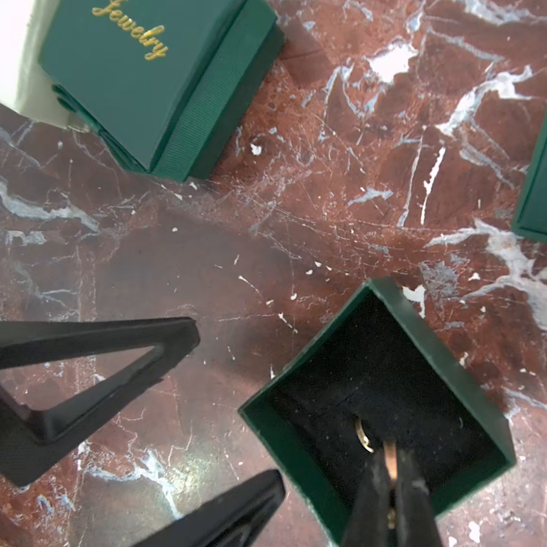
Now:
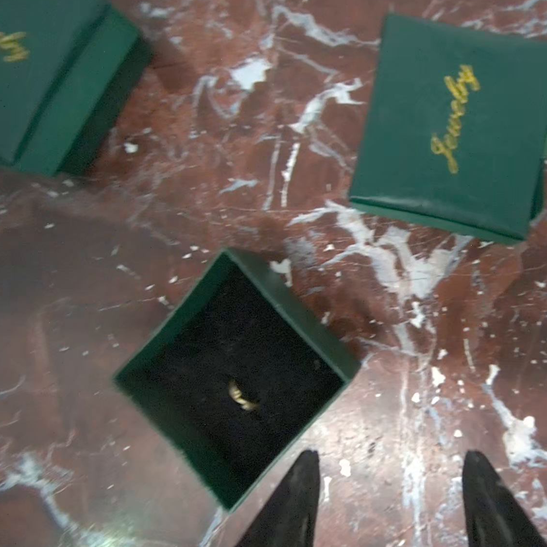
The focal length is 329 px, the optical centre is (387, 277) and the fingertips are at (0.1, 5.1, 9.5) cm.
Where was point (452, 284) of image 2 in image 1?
out of view
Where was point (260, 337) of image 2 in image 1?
[394, 380]
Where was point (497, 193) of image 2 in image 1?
out of view
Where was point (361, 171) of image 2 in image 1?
[539, 190]
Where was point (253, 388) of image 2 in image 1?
[381, 434]
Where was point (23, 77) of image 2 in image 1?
[161, 76]
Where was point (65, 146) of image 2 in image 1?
[196, 150]
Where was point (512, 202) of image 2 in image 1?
out of view
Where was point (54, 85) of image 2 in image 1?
[193, 83]
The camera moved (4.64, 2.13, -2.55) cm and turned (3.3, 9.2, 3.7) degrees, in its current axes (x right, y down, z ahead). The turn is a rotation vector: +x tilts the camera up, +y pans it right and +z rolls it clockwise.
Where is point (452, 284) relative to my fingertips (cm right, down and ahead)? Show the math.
Match in image 1: out of view, so can't triangulate
Depth by eye ≈ 17.2 cm
Right of the camera = (x - centre x) * depth / focal length = (452 - 387) * 17.2 / 329 = 3.4 cm
Down from the camera = (y - centre y) * depth / focal length = (284 - 277) * 17.2 / 329 = 0.4 cm
From the fingertips = (right, down, depth) - fingertips = (3.4, 0.4, 17.2) - (0.1, 5.1, 9.5) = (3.3, -4.7, 7.7) cm
Is that point where the fingertips would close? no
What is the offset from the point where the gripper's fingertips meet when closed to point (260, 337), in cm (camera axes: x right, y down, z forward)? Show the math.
Match in image 1: (394, 380)
Lens distortion: small
Corrected for the turn = (394, 380) rotated by (-3.3, -9.2, -3.7) degrees = (348, 403)
Parallax in x = 348 - 260 = 88 px
Pixels from centre = 348 - 387 = -39 px
Depth = (focal length * move right - pixels from centre * move ahead) / parallax = (329 * 4.64 - (-39) * (-2.55)) / 88 = (1526.56 - 99.45) / 88 = 1427.11 / 88 = 16.2 cm
Right of the camera ≈ -6.2 cm
Down from the camera ≈ 2.8 cm
From the fingertips = (right, down, depth) - fingertips = (-6.2, 2.8, 16.2) - (0.1, 5.1, 9.5) = (-6.3, -2.3, 6.7) cm
Is that point where the fingertips would close? no
